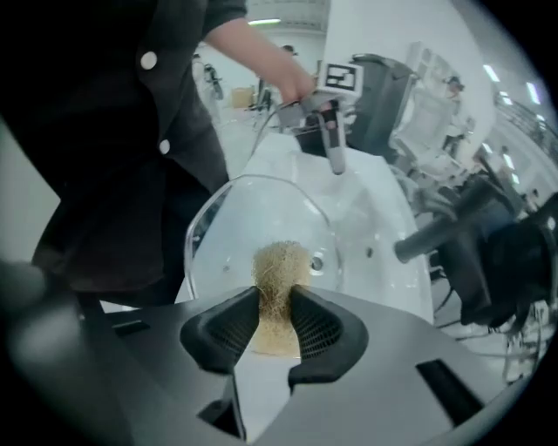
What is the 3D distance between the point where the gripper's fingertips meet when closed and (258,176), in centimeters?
24.9

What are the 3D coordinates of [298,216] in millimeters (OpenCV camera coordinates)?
(53, -5, 326)

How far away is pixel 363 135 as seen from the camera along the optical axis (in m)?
1.002

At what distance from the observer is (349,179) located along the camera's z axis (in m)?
0.339

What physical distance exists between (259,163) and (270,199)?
0.098m

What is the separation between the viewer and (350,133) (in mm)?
1119

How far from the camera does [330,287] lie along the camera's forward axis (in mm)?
245

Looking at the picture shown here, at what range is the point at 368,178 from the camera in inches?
12.40

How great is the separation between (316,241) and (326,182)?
0.178 m

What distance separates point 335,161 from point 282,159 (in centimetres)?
17.3

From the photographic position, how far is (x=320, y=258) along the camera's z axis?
0.916 feet

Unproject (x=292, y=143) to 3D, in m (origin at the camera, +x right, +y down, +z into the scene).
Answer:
(0.048, -0.239, 0.382)

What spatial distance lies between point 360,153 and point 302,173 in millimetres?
235

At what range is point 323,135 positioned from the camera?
190 millimetres

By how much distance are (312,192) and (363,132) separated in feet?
3.957

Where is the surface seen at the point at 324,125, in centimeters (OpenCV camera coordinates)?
(7.8, -15.4, 18.2)

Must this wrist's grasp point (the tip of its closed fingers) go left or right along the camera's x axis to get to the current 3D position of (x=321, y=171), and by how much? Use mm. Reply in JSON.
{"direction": "right", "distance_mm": 131}

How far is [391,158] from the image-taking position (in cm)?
112.3

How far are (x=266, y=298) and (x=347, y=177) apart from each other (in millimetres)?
369

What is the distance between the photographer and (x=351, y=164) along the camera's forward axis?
34.4 centimetres
